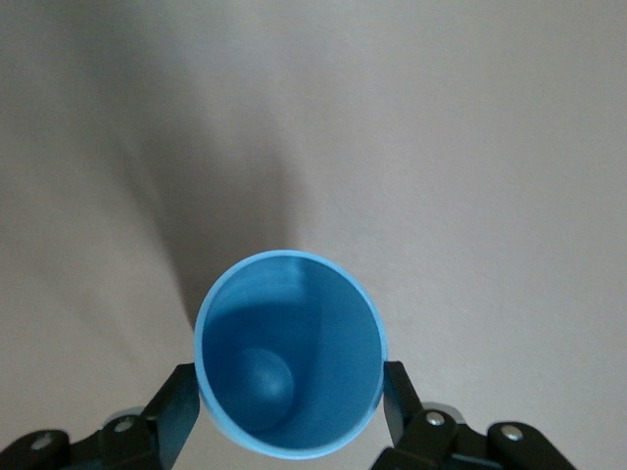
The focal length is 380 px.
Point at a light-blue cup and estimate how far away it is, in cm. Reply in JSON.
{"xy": [290, 347], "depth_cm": 20.5}
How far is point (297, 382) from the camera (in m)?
0.206
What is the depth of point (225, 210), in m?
0.244
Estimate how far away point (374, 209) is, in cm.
25.1
